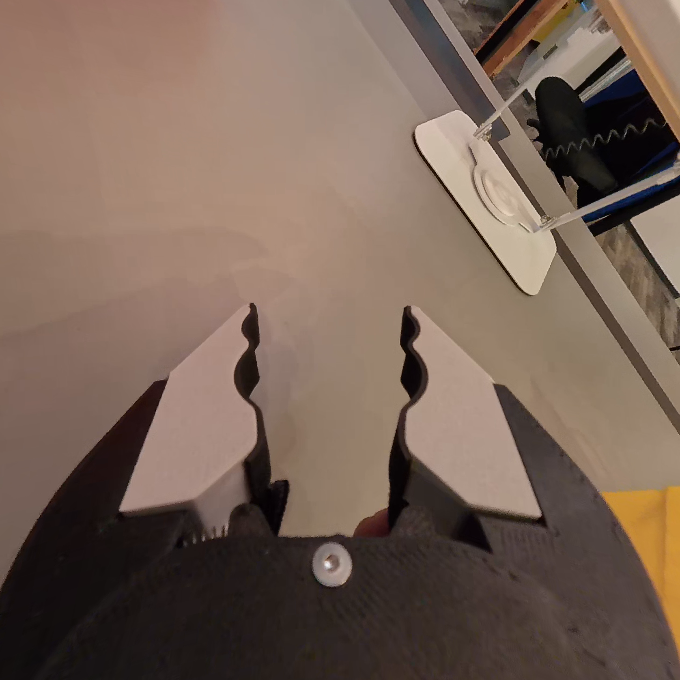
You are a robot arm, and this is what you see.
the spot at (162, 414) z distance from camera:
7.8cm
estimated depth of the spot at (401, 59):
39.1cm
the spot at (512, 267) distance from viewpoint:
36.6cm
